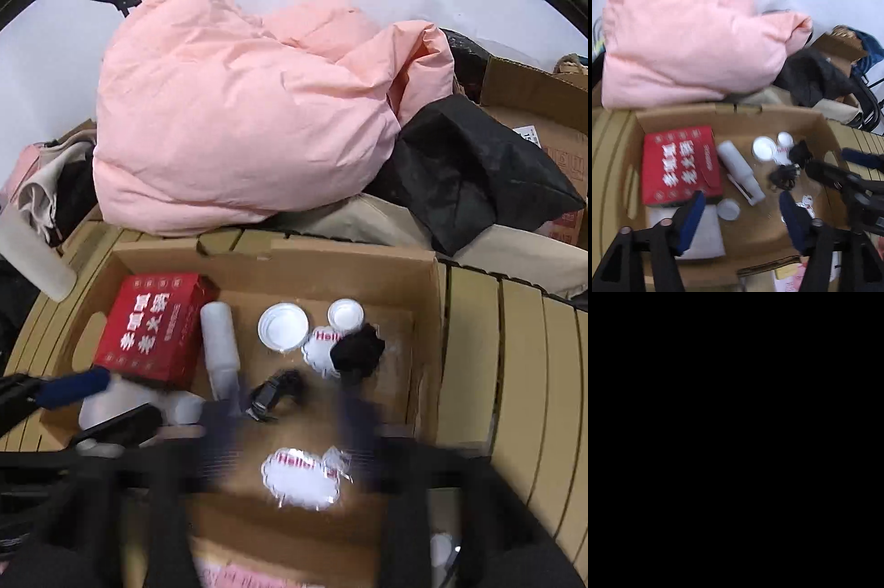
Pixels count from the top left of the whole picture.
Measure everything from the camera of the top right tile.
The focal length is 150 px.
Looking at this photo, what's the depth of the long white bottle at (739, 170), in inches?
Approximately 8.1 in.
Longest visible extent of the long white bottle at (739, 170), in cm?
About 10.0 cm, I think.
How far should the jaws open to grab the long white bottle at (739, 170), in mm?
Just about 36 mm.
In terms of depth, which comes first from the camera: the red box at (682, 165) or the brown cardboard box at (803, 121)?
The red box is nearer.
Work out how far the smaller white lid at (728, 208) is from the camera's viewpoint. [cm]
Estimated at 20.0 cm.
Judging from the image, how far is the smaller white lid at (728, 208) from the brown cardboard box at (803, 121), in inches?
Best guess: 7.8 in.
